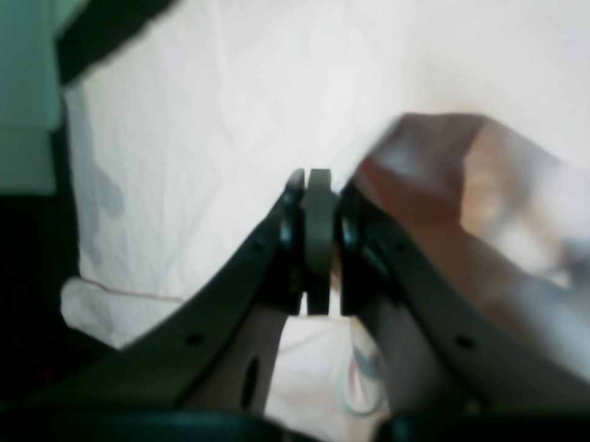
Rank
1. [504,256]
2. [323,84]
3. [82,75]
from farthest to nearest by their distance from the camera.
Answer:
[82,75]
[323,84]
[504,256]

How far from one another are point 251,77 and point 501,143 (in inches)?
7.92

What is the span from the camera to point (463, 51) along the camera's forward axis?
0.574 feet

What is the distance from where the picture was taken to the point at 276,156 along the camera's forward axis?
0.270 meters

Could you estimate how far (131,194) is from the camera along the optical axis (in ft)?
1.417

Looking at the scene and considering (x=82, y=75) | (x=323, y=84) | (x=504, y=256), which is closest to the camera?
(x=504, y=256)

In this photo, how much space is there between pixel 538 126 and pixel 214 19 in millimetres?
278

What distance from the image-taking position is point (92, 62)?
0.482 m

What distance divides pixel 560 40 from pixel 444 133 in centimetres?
6.5

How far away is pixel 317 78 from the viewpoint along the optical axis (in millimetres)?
239

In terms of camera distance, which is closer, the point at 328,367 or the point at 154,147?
the point at 328,367

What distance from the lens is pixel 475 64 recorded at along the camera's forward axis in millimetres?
172

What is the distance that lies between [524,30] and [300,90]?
0.144 m

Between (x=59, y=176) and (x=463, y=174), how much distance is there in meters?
0.640

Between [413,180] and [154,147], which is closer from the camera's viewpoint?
[413,180]

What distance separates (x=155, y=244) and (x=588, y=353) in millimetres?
392

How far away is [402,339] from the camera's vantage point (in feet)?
0.226

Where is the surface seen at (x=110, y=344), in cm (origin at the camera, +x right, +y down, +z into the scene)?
(-25.1, 17.0, 48.9)

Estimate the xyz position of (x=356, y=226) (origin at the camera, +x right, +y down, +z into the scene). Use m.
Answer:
(0.017, 0.002, 0.089)

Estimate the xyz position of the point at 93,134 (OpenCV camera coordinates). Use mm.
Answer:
(-278, -120, 497)

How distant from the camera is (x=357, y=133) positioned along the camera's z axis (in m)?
0.221

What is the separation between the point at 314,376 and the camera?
0.845 feet

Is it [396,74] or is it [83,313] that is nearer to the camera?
[396,74]
